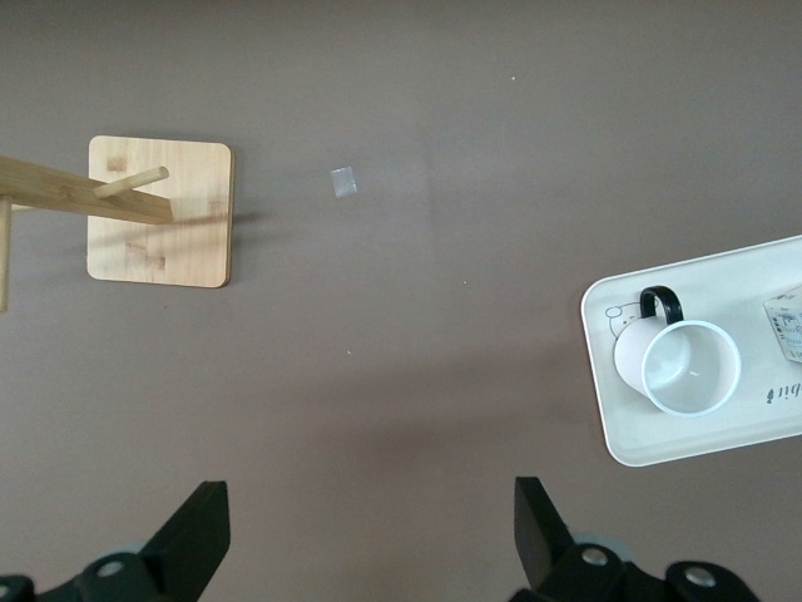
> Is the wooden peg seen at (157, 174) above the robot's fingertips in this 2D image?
Yes.
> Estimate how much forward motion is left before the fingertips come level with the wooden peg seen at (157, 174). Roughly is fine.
Depth-wise, along the approach, the wooden peg seen at (157, 174) lies in front of the fingers by 237 mm.
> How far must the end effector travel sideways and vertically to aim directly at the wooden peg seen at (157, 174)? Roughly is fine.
In the plane normal to the approach direction, the tool must move to align with the wooden peg seen at (157, 174) by 189 mm to the left and 148 mm up.
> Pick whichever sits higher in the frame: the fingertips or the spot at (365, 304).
In the frame, the spot at (365, 304) appears higher than the fingertips.
